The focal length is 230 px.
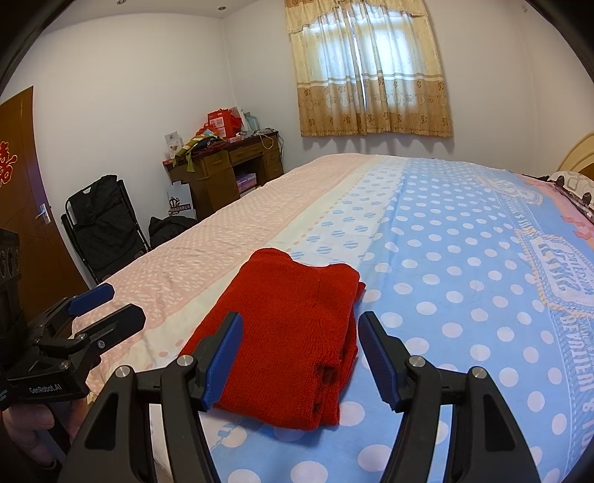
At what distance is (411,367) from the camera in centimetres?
6.9

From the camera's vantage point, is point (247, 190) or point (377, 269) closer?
point (377, 269)

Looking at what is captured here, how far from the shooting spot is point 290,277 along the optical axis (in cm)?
32.9

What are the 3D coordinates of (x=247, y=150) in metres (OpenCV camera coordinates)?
(-0.481, -1.016, 1.968)

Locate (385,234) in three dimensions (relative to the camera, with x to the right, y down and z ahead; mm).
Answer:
(191, -49, 474)

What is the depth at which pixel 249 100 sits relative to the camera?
219.4cm

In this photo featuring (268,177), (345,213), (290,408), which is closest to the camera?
(290,408)

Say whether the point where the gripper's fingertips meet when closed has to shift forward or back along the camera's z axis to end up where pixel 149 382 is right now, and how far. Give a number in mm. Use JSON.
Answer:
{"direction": "back", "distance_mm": 67}

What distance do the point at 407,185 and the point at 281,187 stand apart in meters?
0.469

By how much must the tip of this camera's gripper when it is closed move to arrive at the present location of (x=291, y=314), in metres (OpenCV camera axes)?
(-0.009, 0.029, 0.133)

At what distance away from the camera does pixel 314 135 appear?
209.5 cm

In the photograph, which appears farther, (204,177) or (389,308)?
(204,177)

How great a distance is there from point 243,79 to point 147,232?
6.680ft

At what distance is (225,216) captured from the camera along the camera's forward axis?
0.693 metres

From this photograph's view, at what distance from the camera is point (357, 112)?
5.804 feet

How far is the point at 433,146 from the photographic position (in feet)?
5.413

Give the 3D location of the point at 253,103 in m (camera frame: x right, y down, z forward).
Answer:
(-0.527, -1.800, 2.197)

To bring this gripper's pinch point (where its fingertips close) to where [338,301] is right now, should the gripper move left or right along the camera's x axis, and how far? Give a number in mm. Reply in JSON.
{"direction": "right", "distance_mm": 46}

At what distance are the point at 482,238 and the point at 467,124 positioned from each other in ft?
6.005

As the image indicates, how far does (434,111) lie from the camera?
142.0 centimetres

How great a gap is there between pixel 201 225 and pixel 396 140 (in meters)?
1.934

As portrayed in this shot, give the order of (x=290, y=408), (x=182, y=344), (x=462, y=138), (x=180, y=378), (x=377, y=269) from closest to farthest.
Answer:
(x=180, y=378)
(x=290, y=408)
(x=182, y=344)
(x=377, y=269)
(x=462, y=138)

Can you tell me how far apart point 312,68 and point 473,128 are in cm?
162.1

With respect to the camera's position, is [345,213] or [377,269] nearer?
[377,269]

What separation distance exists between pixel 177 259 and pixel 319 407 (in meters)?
0.477

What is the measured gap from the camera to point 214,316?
0.268 meters

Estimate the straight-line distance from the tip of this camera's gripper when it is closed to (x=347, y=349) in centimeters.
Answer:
14.1
